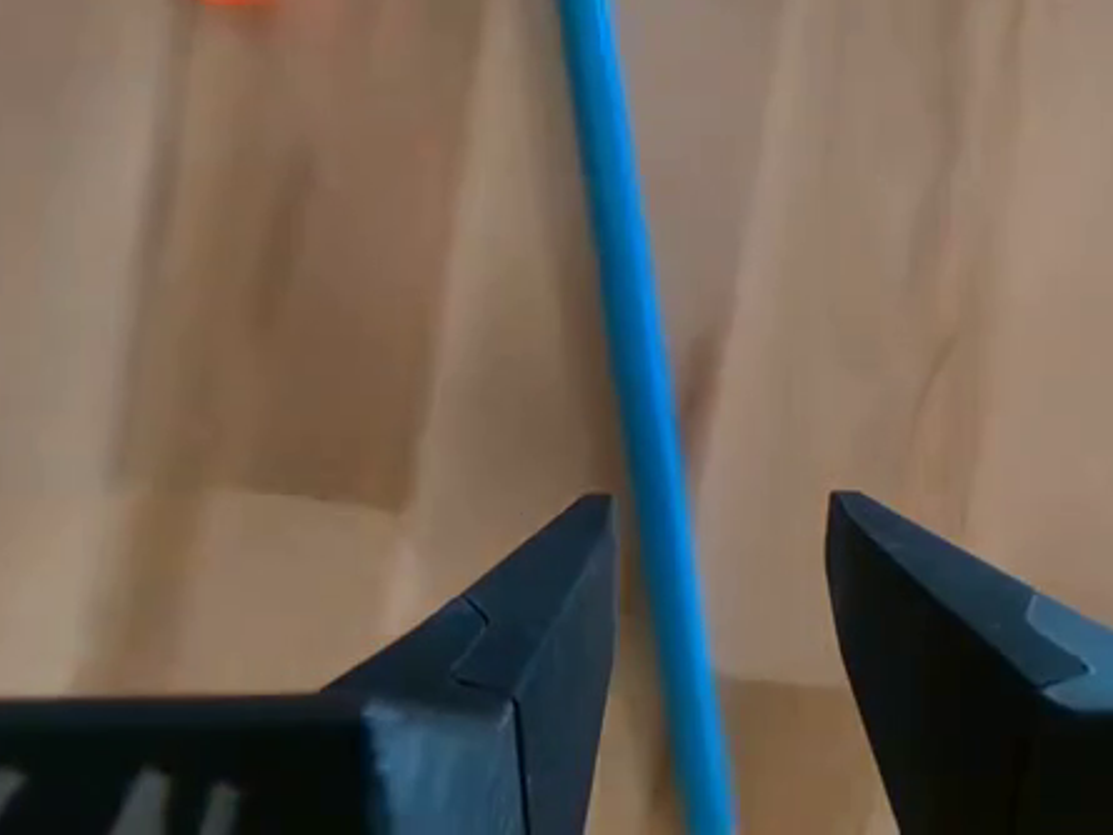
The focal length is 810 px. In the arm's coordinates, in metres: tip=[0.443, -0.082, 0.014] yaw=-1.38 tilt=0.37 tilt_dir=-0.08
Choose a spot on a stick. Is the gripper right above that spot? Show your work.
Stick: pixel (639, 411)
Going straight down, the gripper lands at: (713, 506)
Gap right in the image ≈ -0.012 m
Gap up in the image ≈ 0.016 m
Image right, in the arm's axes = (cos(yaw), sin(yaw)) = (cos(-1.38), sin(-1.38)) = (0.190, -0.982)
Image up, in the arm's axes = (-sin(yaw), cos(yaw)) = (0.982, 0.190)
Move = gap right · image right + gap up · image up = -0.012 · (0.190, -0.982) + 0.016 · (0.982, 0.190) = (0.013, 0.015) m
Goal = tip + move = (0.443, -0.082) + (0.013, 0.015) = (0.456, -0.067) m
Distance to move = √(0.013² + 0.015²) = 0.01985 m
Lined up (within 0.02 m)? 0.01985 < 0.02, so yes
